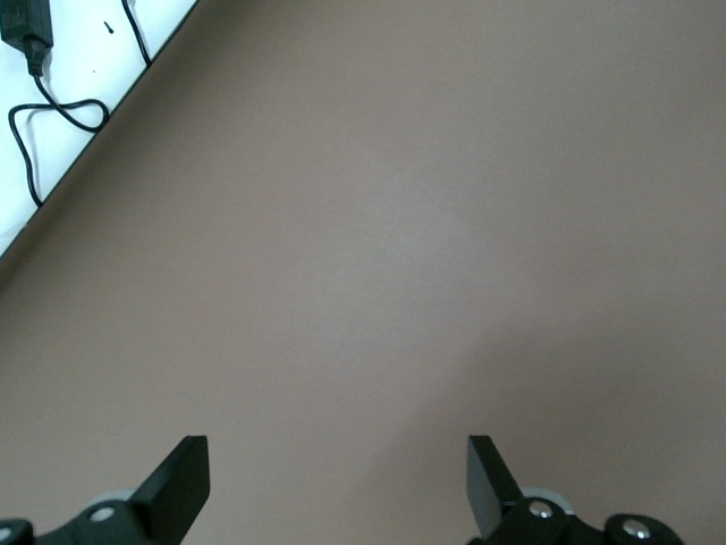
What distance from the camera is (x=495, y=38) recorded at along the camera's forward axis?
447 mm

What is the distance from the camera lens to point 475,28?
0.451 meters

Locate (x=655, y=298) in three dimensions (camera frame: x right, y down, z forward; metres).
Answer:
(0.269, 0.019, 0.407)

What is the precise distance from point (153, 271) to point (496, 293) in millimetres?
380

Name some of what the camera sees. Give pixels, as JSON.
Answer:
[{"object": "cable", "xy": [58, 108]}]

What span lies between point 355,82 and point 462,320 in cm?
27.6

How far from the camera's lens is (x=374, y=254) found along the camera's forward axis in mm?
457

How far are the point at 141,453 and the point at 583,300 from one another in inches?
19.76

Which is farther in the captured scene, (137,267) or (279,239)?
(137,267)

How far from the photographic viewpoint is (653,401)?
402mm

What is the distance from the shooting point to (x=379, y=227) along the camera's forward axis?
0.458 meters

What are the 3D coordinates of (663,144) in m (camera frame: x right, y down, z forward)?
(0.281, -0.126, 0.413)

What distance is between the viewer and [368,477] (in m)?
0.447

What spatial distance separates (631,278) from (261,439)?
1.330 ft

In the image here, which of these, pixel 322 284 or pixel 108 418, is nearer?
pixel 322 284

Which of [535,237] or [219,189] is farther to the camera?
[219,189]

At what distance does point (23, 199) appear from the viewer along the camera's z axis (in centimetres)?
54.6

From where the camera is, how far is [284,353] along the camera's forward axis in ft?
1.542
